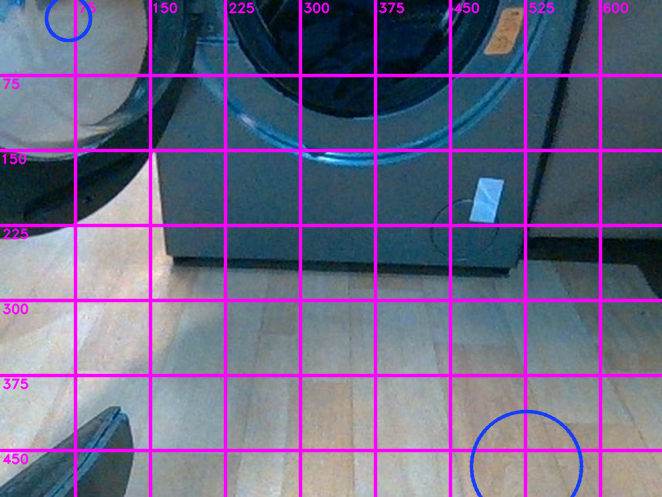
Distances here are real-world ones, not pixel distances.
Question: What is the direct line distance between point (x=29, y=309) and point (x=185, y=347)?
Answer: Approximately 27.3 cm.

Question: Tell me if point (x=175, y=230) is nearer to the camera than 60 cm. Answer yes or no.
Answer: No.

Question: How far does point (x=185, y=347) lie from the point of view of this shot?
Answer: Approximately 99.4 cm.

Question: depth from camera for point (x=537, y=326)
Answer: Approximately 109.2 cm.

